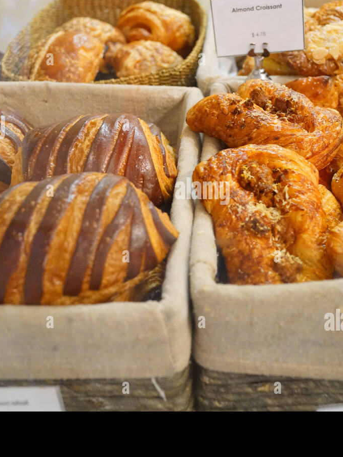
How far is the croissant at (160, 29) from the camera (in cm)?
76.6
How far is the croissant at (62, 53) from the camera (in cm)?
63.9
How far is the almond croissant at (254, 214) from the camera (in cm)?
35.9
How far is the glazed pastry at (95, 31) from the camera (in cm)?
73.7
